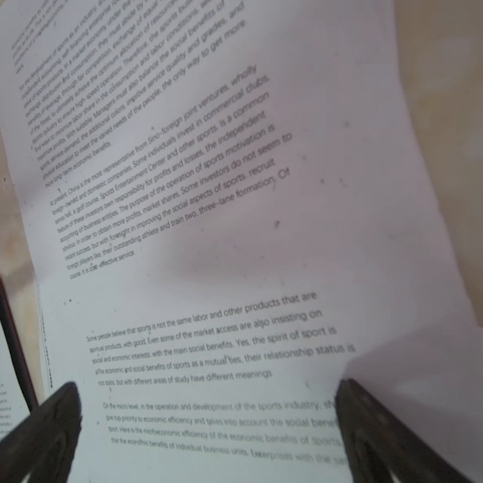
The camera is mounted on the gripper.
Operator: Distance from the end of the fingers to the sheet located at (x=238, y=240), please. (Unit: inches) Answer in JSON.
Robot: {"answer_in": 2.2}
